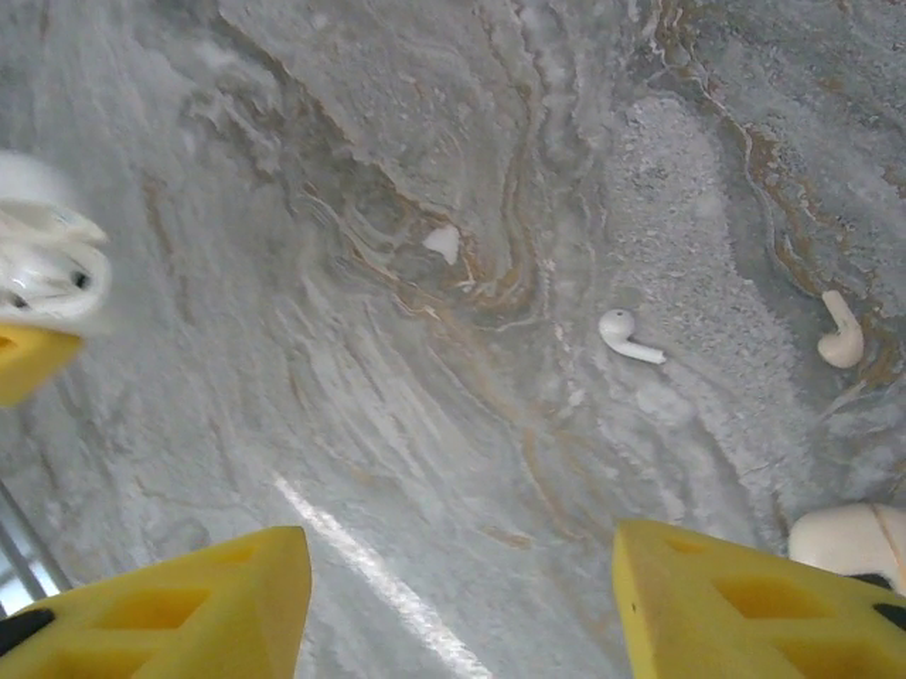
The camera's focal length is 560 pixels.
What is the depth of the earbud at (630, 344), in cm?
24.8
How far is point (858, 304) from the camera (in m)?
0.224
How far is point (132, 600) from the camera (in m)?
0.070
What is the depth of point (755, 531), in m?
0.221
